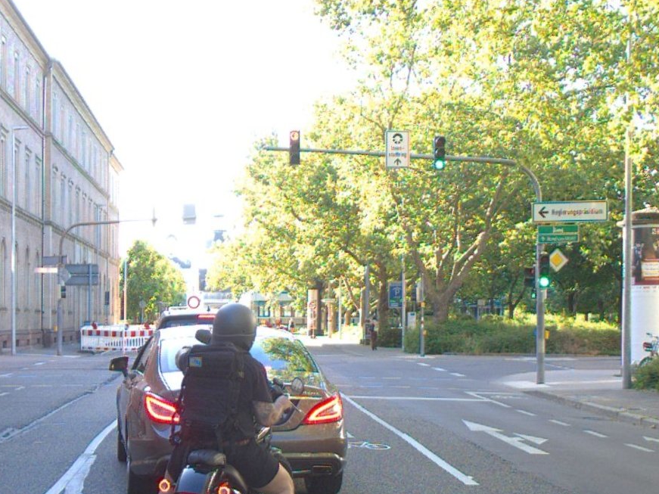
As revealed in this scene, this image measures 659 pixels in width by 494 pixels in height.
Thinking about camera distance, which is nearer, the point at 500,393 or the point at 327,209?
the point at 500,393

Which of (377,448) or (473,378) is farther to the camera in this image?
(473,378)

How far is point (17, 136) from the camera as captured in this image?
52.5 m

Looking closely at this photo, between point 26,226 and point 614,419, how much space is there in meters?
38.8

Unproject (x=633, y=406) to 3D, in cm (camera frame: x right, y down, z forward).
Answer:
(540, 272, 2201)

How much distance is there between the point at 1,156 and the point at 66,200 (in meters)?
18.1

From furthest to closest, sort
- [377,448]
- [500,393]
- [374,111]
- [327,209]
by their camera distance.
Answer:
[327,209]
[374,111]
[500,393]
[377,448]

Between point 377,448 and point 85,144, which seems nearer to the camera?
point 377,448

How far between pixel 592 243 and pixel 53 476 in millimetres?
50949

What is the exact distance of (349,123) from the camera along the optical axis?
53.8 meters

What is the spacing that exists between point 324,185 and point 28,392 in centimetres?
4647

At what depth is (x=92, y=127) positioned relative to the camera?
7858 cm

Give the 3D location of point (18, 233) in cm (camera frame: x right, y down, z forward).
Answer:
(-1352, -57, 5242)

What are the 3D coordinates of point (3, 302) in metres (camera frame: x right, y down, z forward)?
(-13.47, 2.17, 49.67)

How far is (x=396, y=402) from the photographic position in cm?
2288

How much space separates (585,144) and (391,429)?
42.1m

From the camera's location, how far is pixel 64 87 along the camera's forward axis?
6481 cm

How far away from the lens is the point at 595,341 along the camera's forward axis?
2077 inches

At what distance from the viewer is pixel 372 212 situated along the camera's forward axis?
192ft

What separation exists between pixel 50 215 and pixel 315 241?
18422 mm

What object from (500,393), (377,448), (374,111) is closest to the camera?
(377,448)

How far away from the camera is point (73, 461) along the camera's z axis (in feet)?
42.6

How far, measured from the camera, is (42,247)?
5946cm
